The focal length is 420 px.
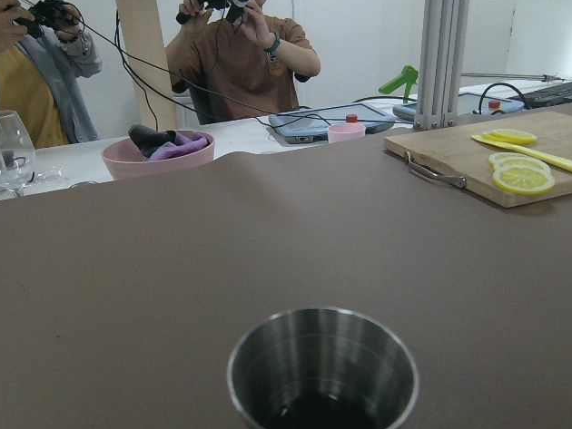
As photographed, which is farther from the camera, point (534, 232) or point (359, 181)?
point (359, 181)

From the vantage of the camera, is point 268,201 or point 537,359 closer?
point 537,359

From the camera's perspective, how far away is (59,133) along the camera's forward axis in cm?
133.8

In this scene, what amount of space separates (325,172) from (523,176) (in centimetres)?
22.9

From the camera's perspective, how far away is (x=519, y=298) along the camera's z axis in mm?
306

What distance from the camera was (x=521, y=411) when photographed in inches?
8.76

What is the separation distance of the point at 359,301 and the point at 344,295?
1.3 cm

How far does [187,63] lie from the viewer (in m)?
1.490

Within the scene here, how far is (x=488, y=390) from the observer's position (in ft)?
0.774

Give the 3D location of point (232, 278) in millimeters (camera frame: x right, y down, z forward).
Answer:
(-44, 54, 350)

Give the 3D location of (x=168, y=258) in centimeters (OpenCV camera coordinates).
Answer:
(-10.7, 4.1, 38.4)

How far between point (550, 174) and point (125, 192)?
0.498 metres

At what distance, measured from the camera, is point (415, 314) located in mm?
298

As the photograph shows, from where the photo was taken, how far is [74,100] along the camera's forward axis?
1375 millimetres

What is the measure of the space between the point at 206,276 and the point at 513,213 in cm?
30.8

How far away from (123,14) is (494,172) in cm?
93.2

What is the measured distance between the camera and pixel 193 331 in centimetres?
29.4

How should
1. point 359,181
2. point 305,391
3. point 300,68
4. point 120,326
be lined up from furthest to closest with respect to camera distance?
point 300,68
point 359,181
point 120,326
point 305,391

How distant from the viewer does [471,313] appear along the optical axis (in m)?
0.294

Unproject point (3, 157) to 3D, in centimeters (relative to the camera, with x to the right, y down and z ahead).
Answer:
(-41.0, -8.3, 60.9)

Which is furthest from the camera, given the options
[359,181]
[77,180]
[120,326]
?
[77,180]

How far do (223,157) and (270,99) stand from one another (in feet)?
3.355

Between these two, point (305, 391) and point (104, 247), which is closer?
point (305, 391)
